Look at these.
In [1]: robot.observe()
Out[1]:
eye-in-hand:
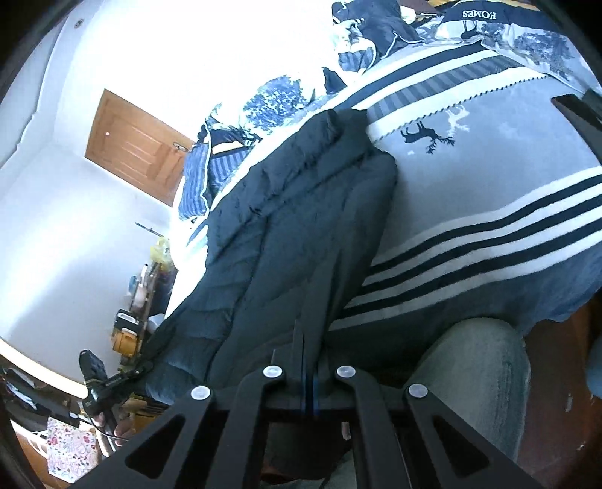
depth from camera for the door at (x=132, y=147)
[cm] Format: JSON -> {"value_cm": 176.0}
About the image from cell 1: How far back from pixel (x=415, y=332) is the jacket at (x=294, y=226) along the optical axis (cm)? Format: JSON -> {"value_cm": 15.8}
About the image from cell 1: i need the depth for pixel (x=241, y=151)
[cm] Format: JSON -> {"value_cm": 101.6}
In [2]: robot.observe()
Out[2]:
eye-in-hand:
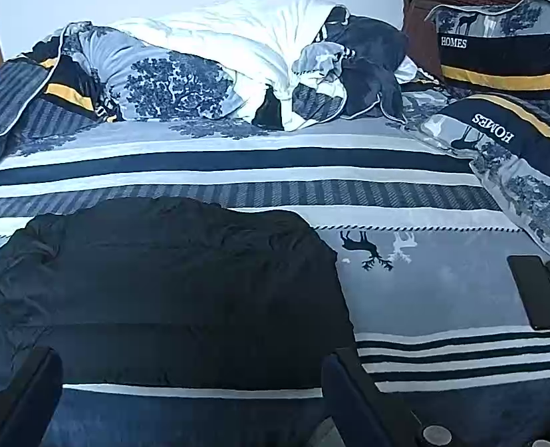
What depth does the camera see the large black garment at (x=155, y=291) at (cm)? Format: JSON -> {"value_cm": 46.7}
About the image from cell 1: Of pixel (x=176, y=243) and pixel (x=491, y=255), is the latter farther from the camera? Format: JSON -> {"value": false}
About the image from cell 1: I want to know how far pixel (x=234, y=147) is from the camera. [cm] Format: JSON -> {"value_cm": 100.2}
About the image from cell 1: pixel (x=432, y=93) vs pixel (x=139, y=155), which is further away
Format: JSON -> {"value": "pixel (x=139, y=155)"}
